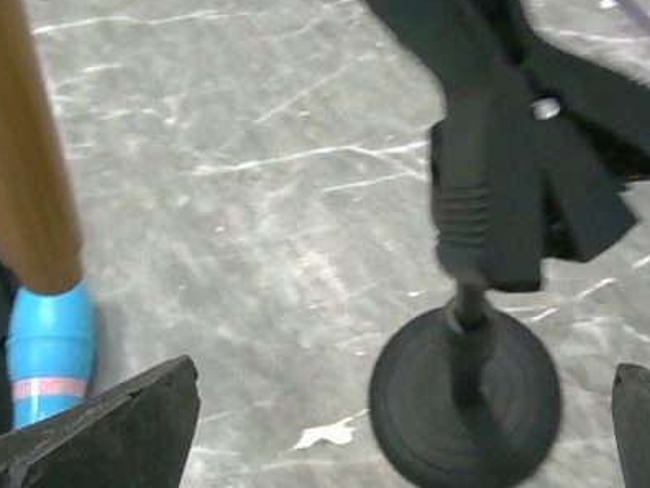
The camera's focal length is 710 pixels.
1. How far is the point at column 590, row 368 away from the point at column 458, row 362?
1: 0.220 m 2: 0.130 m
2
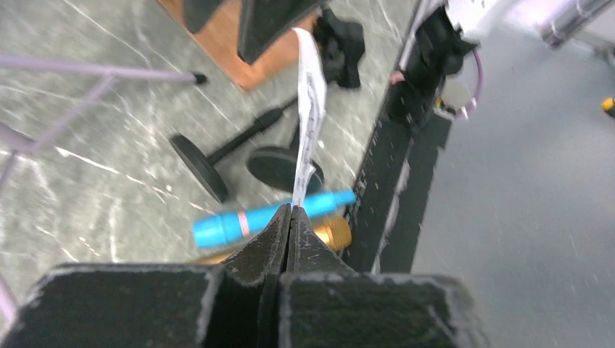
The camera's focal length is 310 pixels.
2. How far is the point at column 378, row 188 away from the point at column 566, row 86?
1: 0.274 m 2: 0.876 m 3: 0.490 m
3
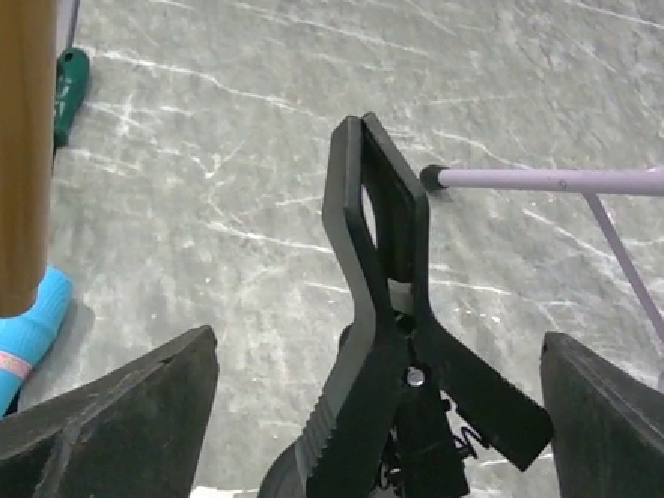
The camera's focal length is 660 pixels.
3. How far is the point at column 583, row 18 away from the point at column 636, row 51?
1: 0.111 m 2: 0.063 m
2
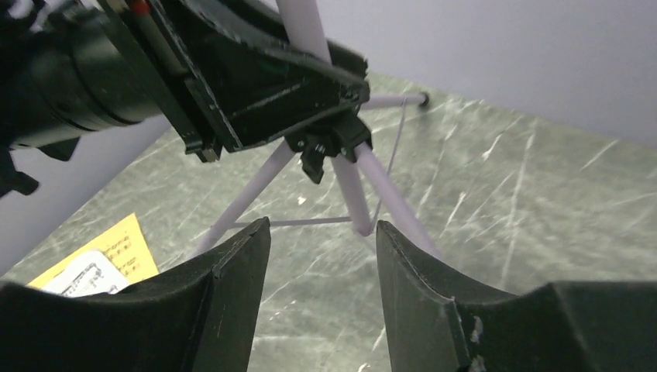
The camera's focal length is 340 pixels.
4. How far is the point at column 346, row 118 away from the point at column 177, row 143?
1: 0.280 m 2: 0.473 m 3: 0.799 m 4: 1.349 m
2
